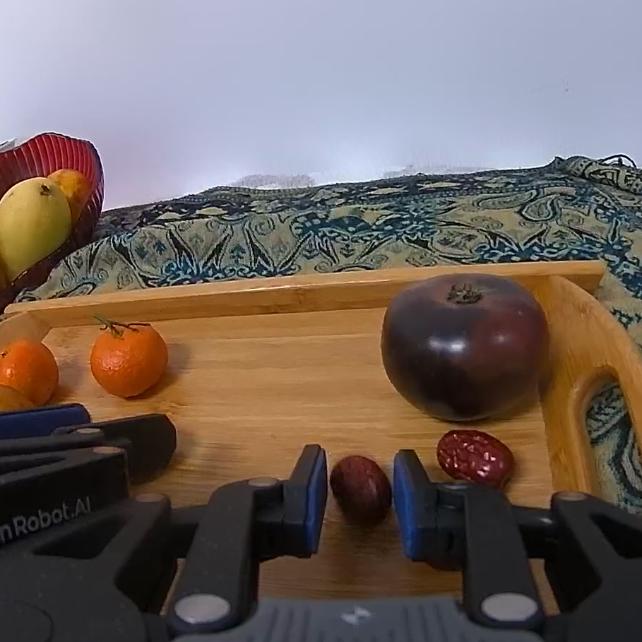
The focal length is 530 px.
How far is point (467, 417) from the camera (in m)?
0.194
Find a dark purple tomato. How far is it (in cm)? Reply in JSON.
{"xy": [464, 344], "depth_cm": 18.3}
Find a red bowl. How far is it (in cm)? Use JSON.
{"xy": [40, 156], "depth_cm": 49.3}
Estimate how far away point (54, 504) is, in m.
0.095
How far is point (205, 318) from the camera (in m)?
0.296
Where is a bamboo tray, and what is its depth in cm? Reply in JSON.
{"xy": [276, 366], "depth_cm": 25.1}
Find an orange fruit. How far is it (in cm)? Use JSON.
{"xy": [25, 366], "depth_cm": 23.6}
